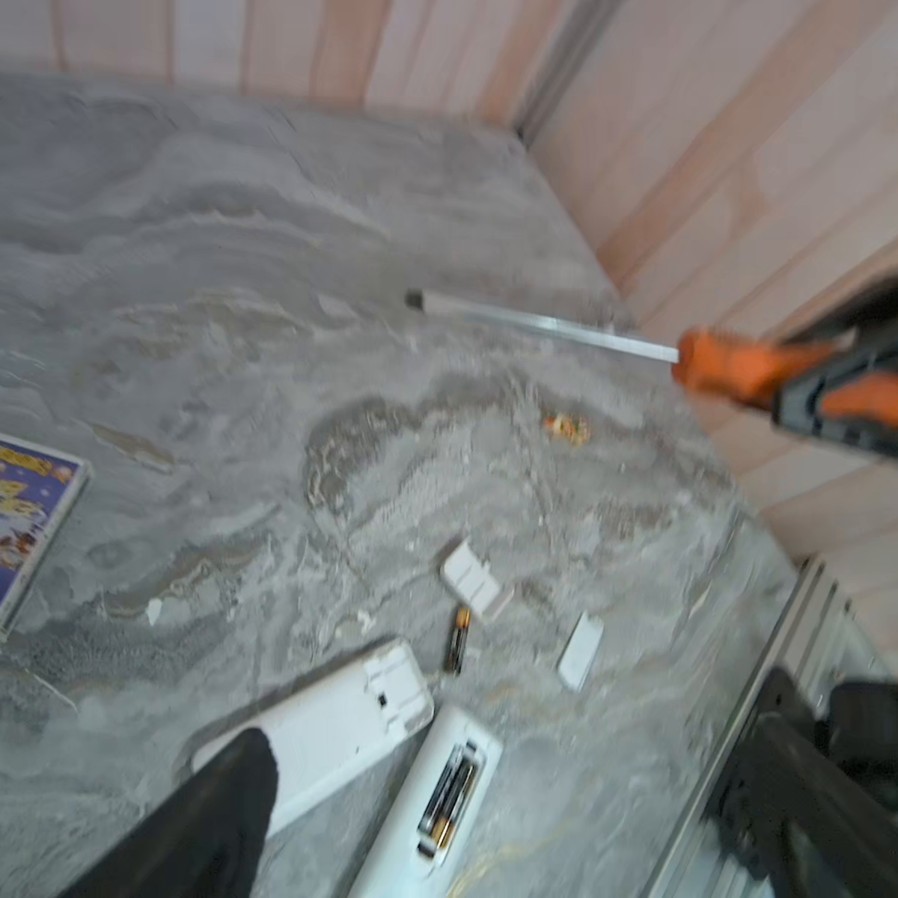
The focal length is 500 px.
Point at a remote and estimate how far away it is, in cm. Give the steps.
Position in the image: (462, 727)
Endpoints: (396, 798), (470, 833)
Size in pixels = √((470 − 396)² + (833 − 798)²) = 82 px
Physical size ≈ 5.1 cm
Distance = focal length × physical size / size in pixels = 500 × 5.1 / 82 = 31.1 cm
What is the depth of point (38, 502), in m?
0.25
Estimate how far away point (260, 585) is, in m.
0.31
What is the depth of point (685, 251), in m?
0.70
